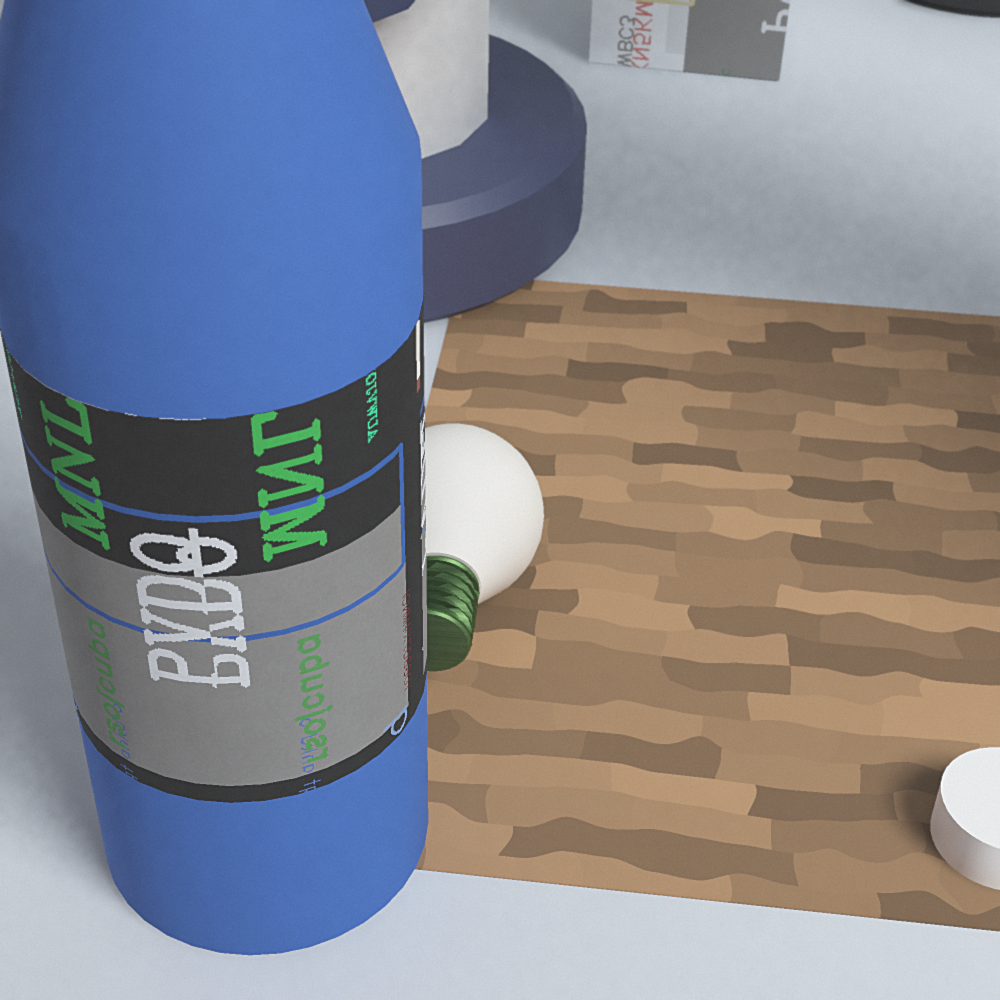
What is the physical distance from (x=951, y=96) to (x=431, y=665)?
333mm

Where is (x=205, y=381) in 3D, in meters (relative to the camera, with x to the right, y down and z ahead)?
(-0.038, -0.015, 0.213)

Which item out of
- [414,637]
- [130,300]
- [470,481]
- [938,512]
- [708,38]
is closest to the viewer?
[130,300]

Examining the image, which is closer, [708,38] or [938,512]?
[938,512]

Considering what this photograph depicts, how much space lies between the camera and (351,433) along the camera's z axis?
0.228m

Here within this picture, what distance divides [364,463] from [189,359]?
33 mm

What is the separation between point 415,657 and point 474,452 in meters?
0.076

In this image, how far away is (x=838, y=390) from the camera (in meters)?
0.425

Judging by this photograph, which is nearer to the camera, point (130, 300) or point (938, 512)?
point (130, 300)

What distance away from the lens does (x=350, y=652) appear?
0.252 metres

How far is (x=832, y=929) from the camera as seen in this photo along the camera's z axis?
29.6 cm

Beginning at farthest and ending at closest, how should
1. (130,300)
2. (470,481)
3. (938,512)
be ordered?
(938,512)
(470,481)
(130,300)

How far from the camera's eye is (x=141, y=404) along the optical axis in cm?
21.5

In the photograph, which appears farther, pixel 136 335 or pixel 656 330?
pixel 656 330

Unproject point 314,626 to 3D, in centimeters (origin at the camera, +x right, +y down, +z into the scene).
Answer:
(-2.7, 1.9, 24.5)

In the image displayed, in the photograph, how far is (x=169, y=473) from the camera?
8.74 inches

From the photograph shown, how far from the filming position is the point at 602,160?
20.48 inches

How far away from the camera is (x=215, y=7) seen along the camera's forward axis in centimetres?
19.3

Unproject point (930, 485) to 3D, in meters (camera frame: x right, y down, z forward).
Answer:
(0.102, -0.003, 0.395)

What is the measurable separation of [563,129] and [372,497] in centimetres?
24.5

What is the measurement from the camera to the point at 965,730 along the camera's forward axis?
0.334m

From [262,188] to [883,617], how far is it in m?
0.203

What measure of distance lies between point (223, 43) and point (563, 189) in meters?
0.264
